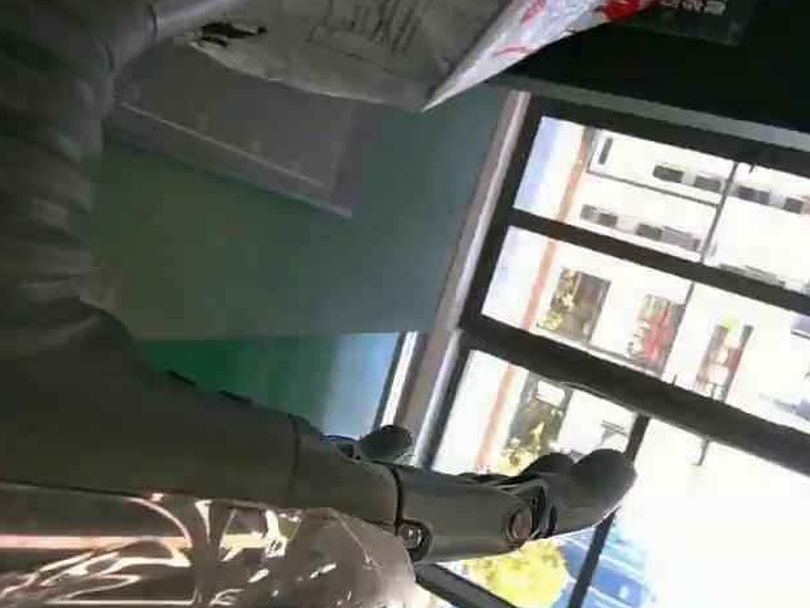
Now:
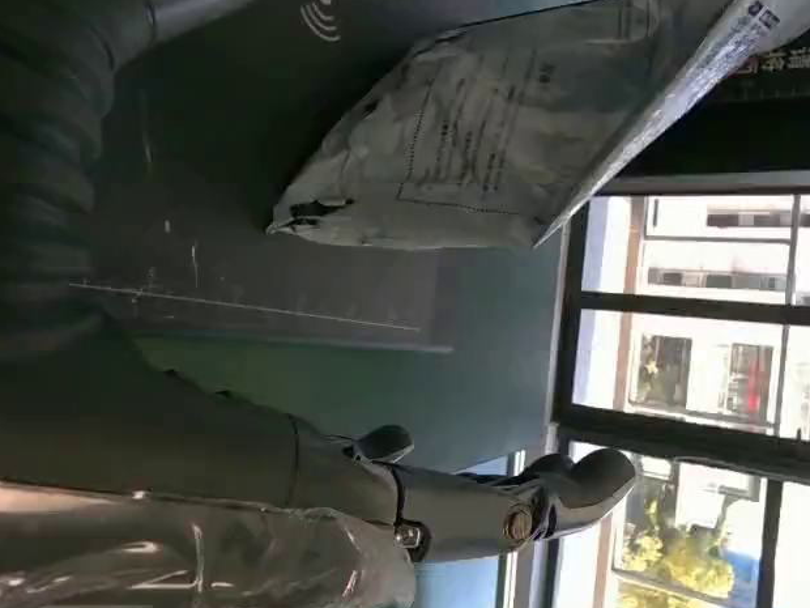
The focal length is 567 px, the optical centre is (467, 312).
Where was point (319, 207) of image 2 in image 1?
[231, 29]
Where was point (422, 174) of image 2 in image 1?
[338, 21]
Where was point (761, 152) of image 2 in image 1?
[661, 84]
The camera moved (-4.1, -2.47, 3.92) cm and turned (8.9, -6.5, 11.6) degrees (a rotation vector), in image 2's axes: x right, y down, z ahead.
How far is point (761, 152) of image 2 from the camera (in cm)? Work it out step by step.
In image 1: (661, 84)
Lens distortion: small
Corrected for the turn = (661, 84) rotated by (-8.9, 6.5, -11.6) degrees = (681, 134)
Shift in x = 681 - 761 = -80 px
Pixels from centre = 681 - 467 = 214 px
Depth = (focal length · move right - pixels from centre · move ahead) / shift = (567 · (-4.1) - 214 · 3.92) / (-80) = (-2324.7 - 838.88) / (-80) = -3163.58 / (-80) = 39.5 cm
